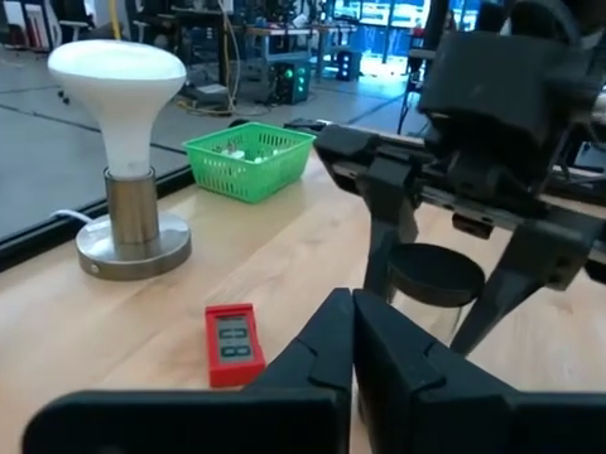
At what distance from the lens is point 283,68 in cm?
408.1

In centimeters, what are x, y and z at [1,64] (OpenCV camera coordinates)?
(-354.6, -191.2, 486.0)

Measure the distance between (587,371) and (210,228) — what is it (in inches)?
13.65

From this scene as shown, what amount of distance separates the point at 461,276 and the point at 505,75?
8.5 cm

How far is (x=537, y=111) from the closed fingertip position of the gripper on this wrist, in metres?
0.101

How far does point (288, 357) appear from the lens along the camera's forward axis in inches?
2.70

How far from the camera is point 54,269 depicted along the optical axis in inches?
13.72

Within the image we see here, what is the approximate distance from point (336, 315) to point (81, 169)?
114.22 inches

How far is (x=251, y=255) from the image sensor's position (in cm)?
38.8

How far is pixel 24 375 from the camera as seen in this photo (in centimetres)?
24.7

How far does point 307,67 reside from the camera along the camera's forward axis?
13.664ft

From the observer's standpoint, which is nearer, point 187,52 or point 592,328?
point 592,328

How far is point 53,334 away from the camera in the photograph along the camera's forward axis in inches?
10.98

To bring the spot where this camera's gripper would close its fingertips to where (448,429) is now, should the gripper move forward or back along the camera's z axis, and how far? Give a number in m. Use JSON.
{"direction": "back", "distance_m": 0.061}

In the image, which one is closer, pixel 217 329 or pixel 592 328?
pixel 217 329

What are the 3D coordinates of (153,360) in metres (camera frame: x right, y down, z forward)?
(-0.097, 0.086, 0.265)

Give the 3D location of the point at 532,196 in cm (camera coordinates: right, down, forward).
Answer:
(10.4, -1.4, 18.3)

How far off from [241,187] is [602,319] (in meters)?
0.376

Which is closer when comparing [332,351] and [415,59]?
[332,351]

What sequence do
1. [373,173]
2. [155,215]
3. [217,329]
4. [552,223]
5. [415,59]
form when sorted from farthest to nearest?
1. [415,59]
2. [155,215]
3. [217,329]
4. [373,173]
5. [552,223]

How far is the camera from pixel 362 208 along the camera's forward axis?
0.497 m

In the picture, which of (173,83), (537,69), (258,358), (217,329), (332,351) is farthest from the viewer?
(173,83)

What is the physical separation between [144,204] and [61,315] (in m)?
0.106

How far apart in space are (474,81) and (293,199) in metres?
0.363

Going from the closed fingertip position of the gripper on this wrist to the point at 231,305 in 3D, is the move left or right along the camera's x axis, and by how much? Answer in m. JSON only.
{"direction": "left", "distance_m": 0.064}

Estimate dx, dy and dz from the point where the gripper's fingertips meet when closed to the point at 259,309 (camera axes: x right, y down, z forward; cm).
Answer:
(-4.6, 4.4, 20.9)

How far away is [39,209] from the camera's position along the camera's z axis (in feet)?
6.873
